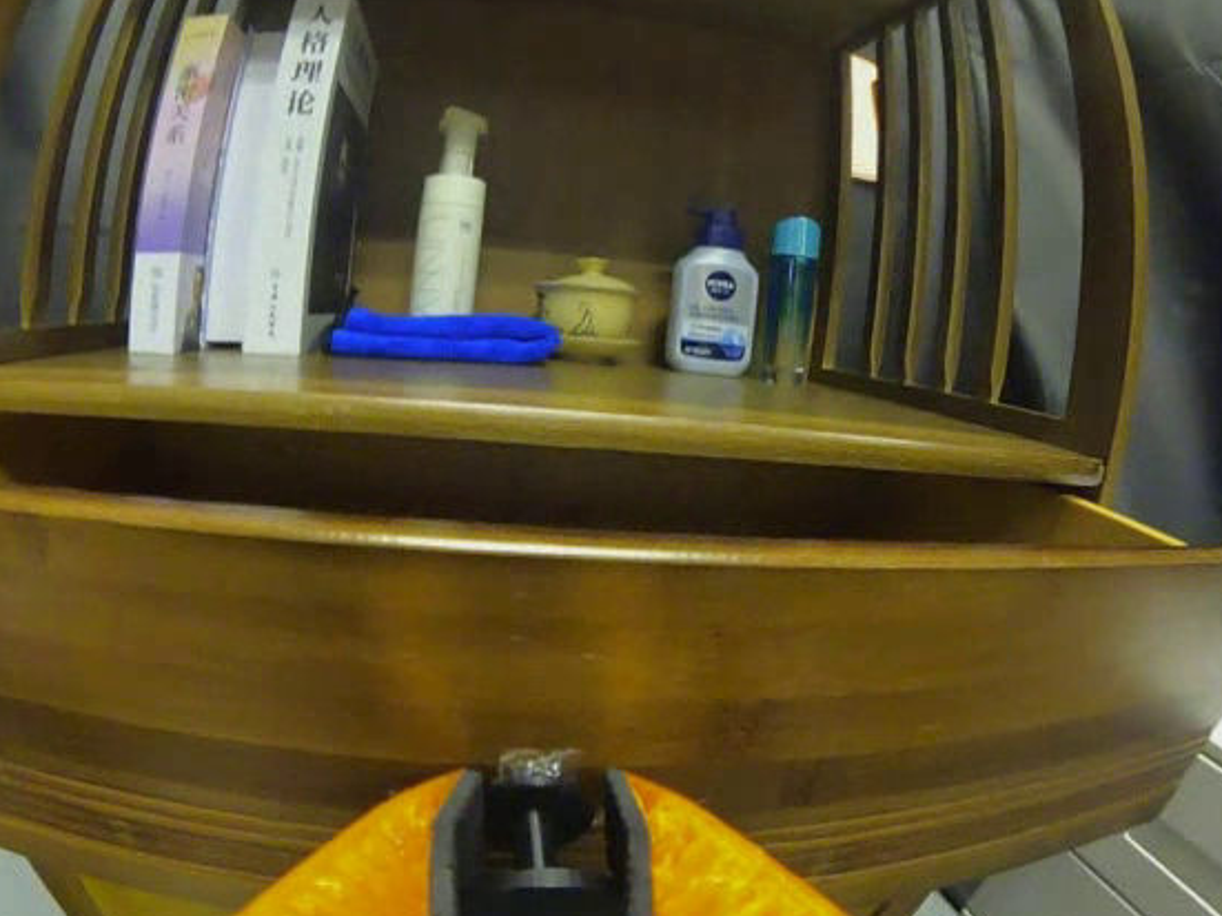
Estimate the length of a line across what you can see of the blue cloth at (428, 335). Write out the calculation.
Real size ≈ 13.2 cm
Edge pixels: (331, 330), (557, 343)
Apparent size = √((557 − 331)² + (343 − 330)²) = 226 px
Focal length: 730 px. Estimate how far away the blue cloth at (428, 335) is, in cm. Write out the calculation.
Distance = focal length × real size / apparent size = 730 × 13.2 / 226 = 42.6 cm
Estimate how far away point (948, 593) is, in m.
0.143
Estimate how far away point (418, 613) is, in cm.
13.3
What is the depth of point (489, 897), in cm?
10.7
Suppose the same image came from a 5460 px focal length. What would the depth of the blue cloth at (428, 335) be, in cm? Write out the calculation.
Distance = focal length × real size / apparent size = 5460 × 13.2 / 226 = 318.9 cm
